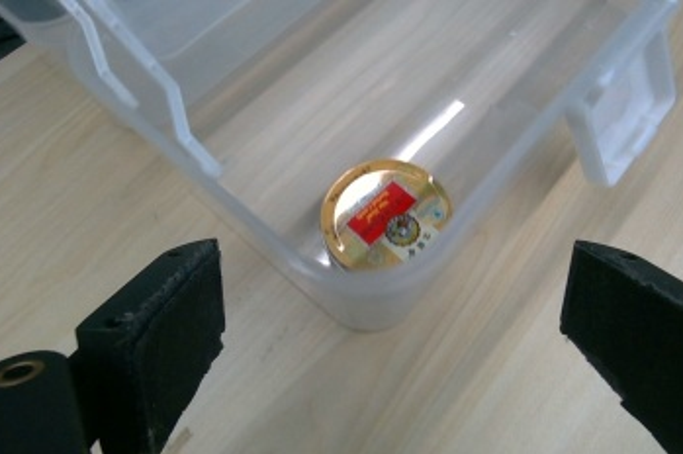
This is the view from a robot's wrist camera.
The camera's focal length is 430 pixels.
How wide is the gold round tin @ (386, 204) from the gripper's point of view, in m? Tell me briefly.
The gold round tin @ (386, 204) is roughly 0.071 m across.
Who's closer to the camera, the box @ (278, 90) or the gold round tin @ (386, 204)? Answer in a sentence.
Checking the box @ (278, 90) against the gold round tin @ (386, 204), the one with less depth is the gold round tin.
